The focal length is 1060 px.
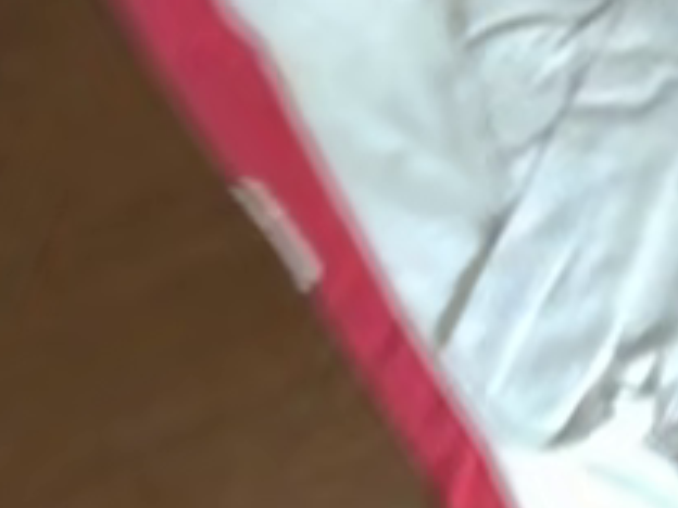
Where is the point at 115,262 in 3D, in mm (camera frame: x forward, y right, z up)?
(320, -64, -3)

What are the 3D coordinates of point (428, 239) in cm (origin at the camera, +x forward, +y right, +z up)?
(31.5, 2.8, 0.4)

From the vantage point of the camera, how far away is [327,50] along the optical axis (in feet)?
1.051

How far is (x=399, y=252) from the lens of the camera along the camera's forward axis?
0.315 meters

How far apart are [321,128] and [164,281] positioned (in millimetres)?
65

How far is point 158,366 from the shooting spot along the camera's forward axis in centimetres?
31.4

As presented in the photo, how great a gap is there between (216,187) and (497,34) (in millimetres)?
97

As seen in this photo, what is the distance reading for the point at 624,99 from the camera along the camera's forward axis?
32.2 centimetres

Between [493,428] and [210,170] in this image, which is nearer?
[493,428]

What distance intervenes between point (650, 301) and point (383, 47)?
111 mm

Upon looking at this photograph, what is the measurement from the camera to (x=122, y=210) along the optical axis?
0.324 metres

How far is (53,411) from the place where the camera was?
0.310m

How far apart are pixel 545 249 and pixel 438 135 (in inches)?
1.86

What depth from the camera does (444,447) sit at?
0.307m

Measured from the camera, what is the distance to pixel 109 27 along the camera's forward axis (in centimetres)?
33.8

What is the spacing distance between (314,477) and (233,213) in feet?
0.270

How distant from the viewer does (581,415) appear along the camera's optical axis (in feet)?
1.005

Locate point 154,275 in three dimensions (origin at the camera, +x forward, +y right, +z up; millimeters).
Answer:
(320, -53, -6)

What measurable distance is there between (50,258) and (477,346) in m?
0.127
